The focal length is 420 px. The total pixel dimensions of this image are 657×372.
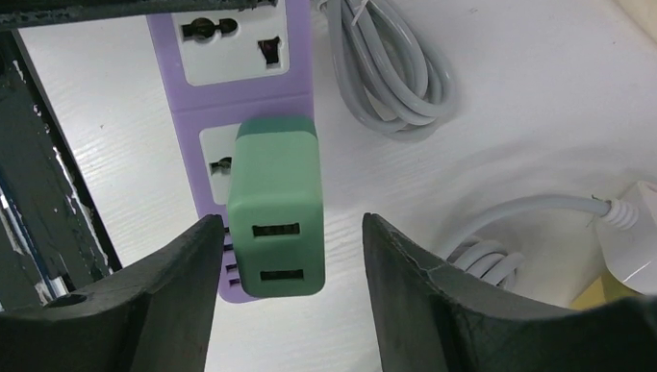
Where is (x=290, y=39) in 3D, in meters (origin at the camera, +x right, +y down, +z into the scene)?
(-0.012, -0.044, 0.123)

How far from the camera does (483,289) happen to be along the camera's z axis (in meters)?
0.084

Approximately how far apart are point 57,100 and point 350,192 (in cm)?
22.1

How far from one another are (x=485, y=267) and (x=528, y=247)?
4.1 centimetres

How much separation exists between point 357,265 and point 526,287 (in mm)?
98

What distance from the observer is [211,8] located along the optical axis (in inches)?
4.28

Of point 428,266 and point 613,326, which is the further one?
point 428,266

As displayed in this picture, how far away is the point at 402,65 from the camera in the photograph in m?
0.221

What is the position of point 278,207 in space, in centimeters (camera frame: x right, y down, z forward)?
(-1.3, 0.6, 10.9)

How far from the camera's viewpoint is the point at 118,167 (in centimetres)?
28.4

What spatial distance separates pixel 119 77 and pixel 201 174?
175 mm

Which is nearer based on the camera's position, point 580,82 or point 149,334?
point 149,334

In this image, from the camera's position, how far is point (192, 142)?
137 millimetres

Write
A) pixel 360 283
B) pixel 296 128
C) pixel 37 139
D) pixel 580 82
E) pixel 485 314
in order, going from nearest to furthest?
pixel 485 314 → pixel 296 128 → pixel 580 82 → pixel 360 283 → pixel 37 139

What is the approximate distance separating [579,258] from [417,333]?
20.1cm

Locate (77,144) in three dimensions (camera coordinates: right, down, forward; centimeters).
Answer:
(-18.2, -3.0, 28.6)

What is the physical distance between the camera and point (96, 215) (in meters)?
0.295

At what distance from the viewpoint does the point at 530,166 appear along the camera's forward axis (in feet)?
0.783

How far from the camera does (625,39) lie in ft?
0.720

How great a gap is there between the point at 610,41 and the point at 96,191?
330 millimetres

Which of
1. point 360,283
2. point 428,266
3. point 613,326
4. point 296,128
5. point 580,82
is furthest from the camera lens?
point 360,283

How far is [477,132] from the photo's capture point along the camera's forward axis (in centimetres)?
24.0

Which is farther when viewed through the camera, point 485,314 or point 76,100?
point 76,100
